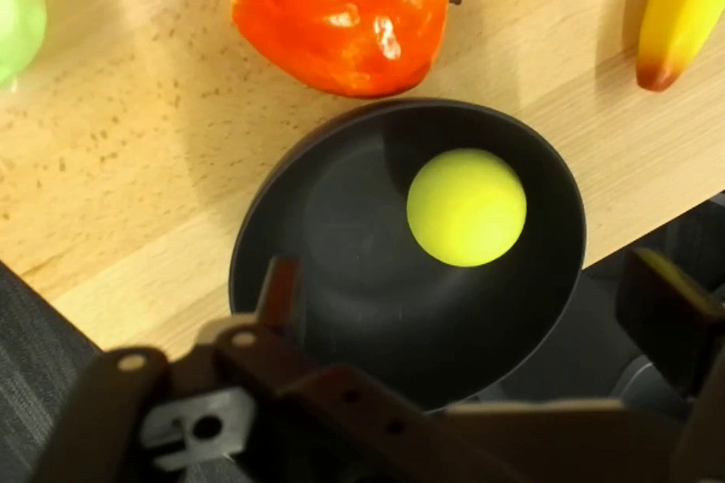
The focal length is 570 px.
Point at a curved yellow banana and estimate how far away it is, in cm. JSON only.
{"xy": [687, 1], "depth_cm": 26.6}
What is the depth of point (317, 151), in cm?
28.4
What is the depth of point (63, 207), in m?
0.290
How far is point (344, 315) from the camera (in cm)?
33.5
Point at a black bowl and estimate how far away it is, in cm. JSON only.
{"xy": [437, 324], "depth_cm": 34.2}
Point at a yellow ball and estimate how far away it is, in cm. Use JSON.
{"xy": [464, 195], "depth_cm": 26.5}
